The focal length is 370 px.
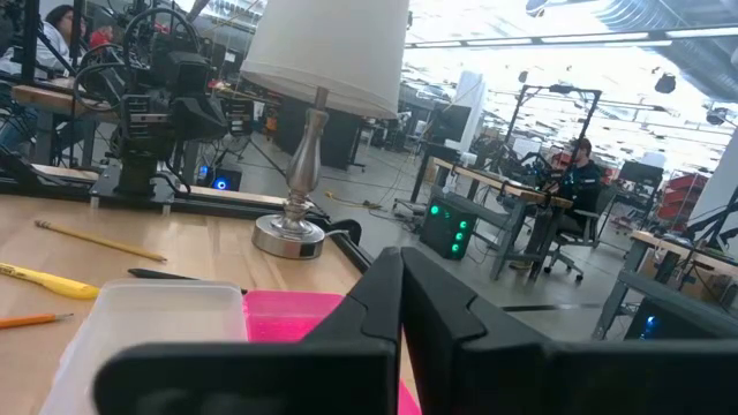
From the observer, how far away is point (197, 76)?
0.53m

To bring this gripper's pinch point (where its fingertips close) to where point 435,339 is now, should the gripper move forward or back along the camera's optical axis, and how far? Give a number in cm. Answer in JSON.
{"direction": "back", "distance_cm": 3.4}

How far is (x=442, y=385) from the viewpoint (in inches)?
2.84

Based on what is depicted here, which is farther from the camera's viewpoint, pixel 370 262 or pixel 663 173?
pixel 663 173

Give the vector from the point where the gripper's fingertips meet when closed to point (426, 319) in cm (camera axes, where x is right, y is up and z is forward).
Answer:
(0.2, -0.6, -2.8)

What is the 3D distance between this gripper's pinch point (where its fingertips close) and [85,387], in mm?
314

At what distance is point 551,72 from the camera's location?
4848 mm

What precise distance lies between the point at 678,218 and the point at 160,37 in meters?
5.14

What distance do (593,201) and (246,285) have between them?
3700 mm

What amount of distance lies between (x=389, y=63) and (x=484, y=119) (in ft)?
14.01

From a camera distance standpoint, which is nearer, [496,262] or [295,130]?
[496,262]

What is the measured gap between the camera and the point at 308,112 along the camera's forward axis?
0.62 metres

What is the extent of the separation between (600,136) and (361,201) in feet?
10.50

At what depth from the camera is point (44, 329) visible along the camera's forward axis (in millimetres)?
337

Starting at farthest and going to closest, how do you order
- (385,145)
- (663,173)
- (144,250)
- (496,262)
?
1. (385,145)
2. (663,173)
3. (496,262)
4. (144,250)

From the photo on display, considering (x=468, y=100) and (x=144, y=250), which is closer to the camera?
(x=144, y=250)

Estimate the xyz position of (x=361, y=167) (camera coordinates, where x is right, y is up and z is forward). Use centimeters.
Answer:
(-10.8, 57.2, 551.5)

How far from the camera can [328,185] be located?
4.73m

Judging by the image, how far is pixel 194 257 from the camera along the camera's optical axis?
542 millimetres

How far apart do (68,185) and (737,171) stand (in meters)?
5.16

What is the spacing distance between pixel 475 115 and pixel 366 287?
4.73 m

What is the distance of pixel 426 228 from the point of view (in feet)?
12.21

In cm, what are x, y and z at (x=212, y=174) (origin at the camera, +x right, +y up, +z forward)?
(-116.9, 23.9, 279.3)

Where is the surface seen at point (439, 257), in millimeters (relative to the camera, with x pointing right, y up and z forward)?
(660, -475, 3474)

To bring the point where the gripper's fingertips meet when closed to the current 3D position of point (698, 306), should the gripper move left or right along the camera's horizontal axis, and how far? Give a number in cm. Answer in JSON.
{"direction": "right", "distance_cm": 190.1}

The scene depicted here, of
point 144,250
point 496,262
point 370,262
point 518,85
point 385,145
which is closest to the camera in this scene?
point 144,250

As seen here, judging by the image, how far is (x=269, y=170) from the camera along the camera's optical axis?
425.2cm
